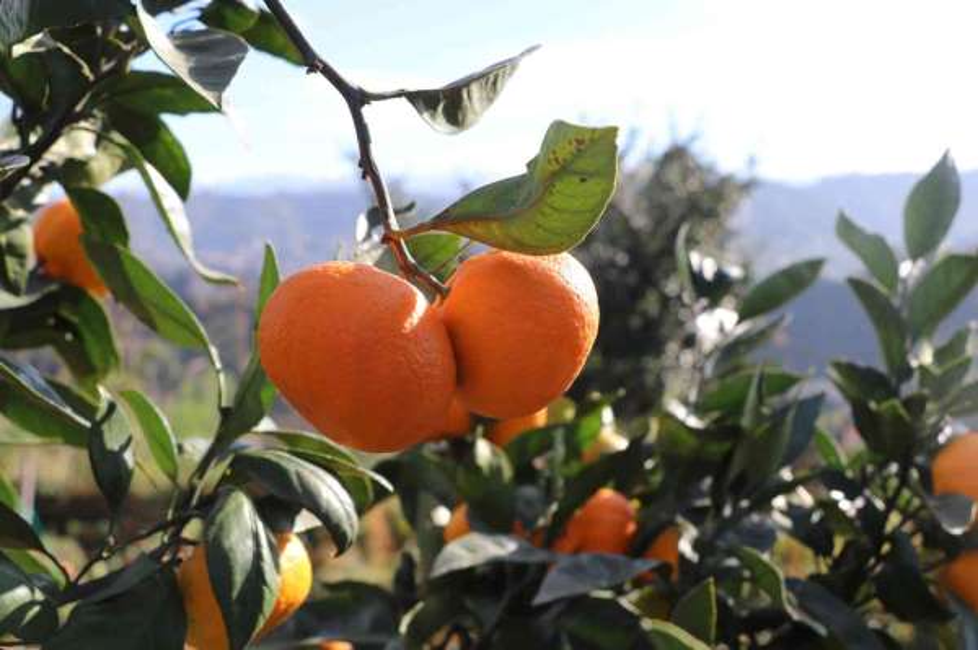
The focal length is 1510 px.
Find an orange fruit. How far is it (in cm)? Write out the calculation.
Position in the image: (359, 355)
Endpoints: (276, 289), (439, 424)
Apparent span = √((439 - 276)² + (424 - 289)²) = 212 px
True span ≈ 7.7 cm
Distance from the camera = focal length · true span / apparent span = 1510 · 7.7 / 212 = 54.8 cm
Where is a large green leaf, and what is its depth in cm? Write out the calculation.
Position in the image: (541, 196)
Endpoints: (411, 233), (616, 157)
Apparent span = √((616 - 411)² + (233 - 157)²) = 219 px
True span ≈ 7.5 cm
Distance from the camera = focal length · true span / apparent span = 1510 · 7.5 / 219 = 51.7 cm
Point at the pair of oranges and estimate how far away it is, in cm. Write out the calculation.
Position in the image: (427, 346)
Endpoints: (264, 365), (597, 326)
Apparent span = √((597 - 264)² + (365 - 326)²) = 335 px
True span ≈ 12.4 cm
Distance from the camera = focal length · true span / apparent span = 1510 · 12.4 / 335 = 55.9 cm
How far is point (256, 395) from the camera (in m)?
0.710
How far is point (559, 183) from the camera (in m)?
0.506
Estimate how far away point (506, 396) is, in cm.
56.9
